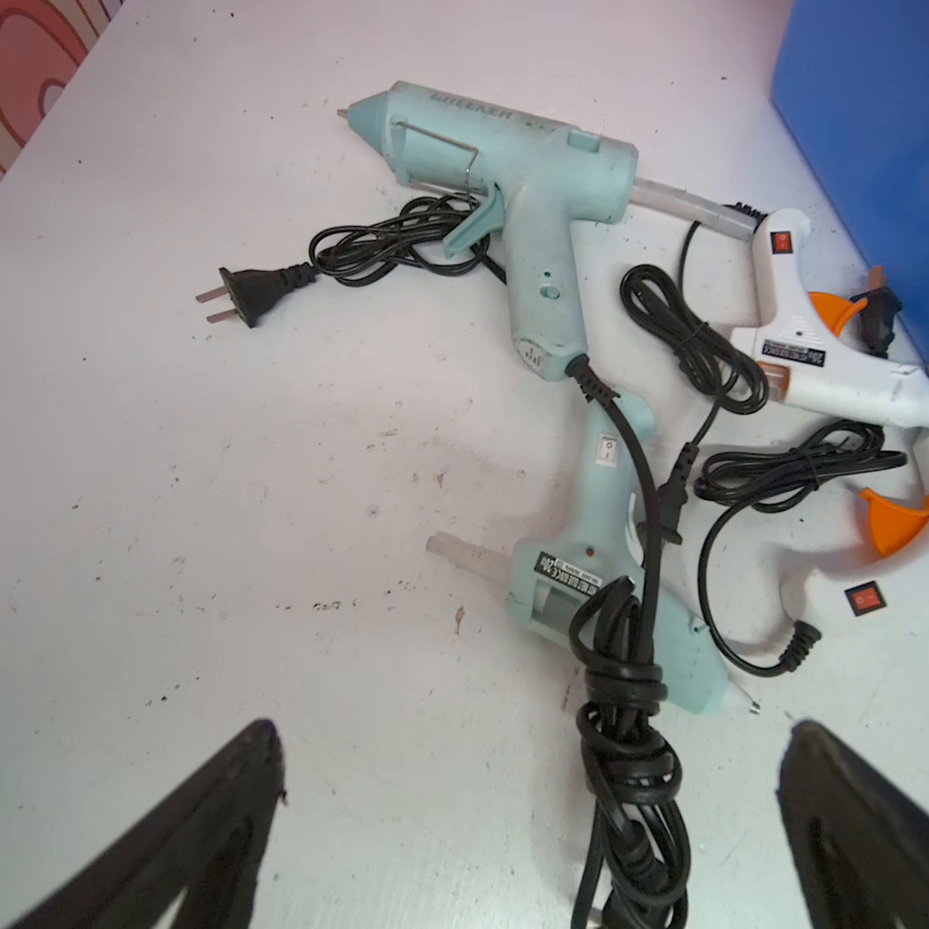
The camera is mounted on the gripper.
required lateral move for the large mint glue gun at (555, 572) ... right
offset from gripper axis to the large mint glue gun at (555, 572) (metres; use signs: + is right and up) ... (0.011, -0.050)
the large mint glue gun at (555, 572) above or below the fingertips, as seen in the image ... above
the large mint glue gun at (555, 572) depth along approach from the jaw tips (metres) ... 0.111
